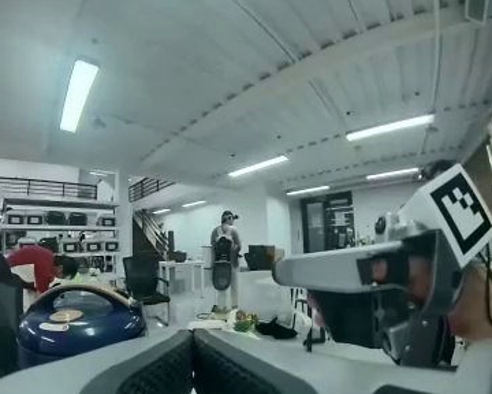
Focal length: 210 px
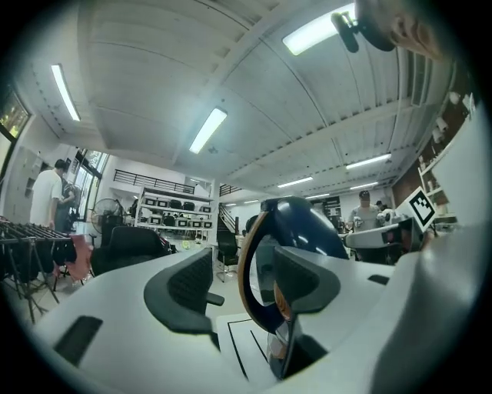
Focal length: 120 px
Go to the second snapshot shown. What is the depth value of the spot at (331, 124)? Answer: 1.65 m.
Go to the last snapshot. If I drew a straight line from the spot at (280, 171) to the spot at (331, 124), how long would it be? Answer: About 2.16 m apart.
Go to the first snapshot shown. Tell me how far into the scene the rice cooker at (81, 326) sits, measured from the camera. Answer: The rice cooker at (81, 326) sits about 0.21 m away.
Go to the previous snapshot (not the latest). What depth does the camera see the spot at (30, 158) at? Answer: Roughly 2.21 m from the viewpoint.
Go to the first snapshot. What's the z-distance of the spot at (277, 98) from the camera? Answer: About 2.62 m.
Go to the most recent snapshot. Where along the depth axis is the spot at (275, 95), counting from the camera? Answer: Estimated at 1.32 m.
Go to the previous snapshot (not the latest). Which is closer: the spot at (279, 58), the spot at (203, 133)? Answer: The spot at (279, 58) is in front.
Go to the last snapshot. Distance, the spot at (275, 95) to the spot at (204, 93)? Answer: It's about 0.96 m.
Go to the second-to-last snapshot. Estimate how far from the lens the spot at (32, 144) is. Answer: Estimated at 2.21 m.
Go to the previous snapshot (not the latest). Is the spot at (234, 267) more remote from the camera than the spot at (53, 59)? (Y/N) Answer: Y.
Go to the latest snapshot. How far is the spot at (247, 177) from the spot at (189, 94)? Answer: Somewhere around 3.21 m.
